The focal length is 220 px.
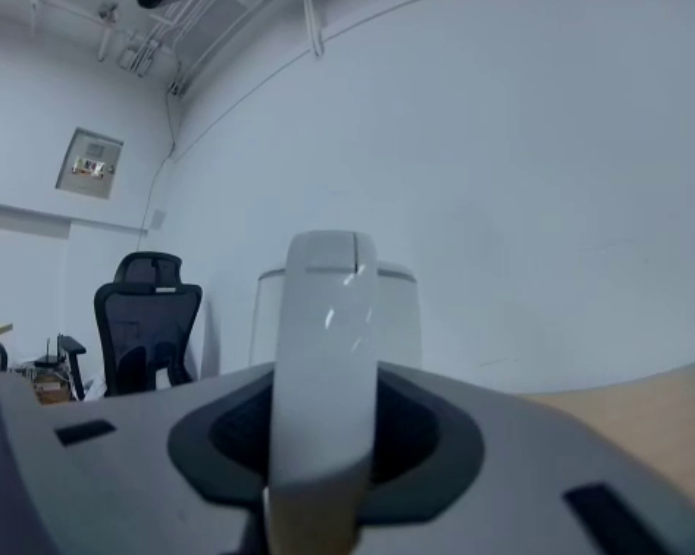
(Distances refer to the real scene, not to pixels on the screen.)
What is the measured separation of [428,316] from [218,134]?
4.733ft

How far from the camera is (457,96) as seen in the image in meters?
0.449

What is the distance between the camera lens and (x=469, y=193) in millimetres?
455

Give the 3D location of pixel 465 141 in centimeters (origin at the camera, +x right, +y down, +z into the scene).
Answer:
(29.1, -32.1, 45.1)

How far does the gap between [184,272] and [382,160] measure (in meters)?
1.252

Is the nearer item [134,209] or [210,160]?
[210,160]

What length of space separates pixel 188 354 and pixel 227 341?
0.472m

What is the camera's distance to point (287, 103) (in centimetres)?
75.4

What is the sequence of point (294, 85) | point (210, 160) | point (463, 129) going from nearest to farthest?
point (463, 129), point (294, 85), point (210, 160)

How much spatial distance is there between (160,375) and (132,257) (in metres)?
0.483

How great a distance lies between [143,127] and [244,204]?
1654 mm

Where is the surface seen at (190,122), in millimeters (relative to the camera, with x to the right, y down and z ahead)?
(-1290, -1264, 1316)

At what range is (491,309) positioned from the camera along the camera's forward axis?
435mm

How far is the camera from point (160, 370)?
706 mm

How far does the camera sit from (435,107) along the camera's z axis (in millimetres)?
480

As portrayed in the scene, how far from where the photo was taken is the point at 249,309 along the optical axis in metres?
0.806

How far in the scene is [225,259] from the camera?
89.8 cm

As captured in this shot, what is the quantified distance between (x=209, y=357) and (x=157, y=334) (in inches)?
11.97

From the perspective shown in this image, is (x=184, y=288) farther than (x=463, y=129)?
Yes

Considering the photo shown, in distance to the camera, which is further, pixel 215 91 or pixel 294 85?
pixel 215 91

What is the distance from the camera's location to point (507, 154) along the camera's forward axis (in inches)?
15.99

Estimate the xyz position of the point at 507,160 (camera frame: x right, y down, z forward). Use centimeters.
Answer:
(36.8, -25.4, 40.8)

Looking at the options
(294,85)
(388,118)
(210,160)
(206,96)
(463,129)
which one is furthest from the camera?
(206,96)
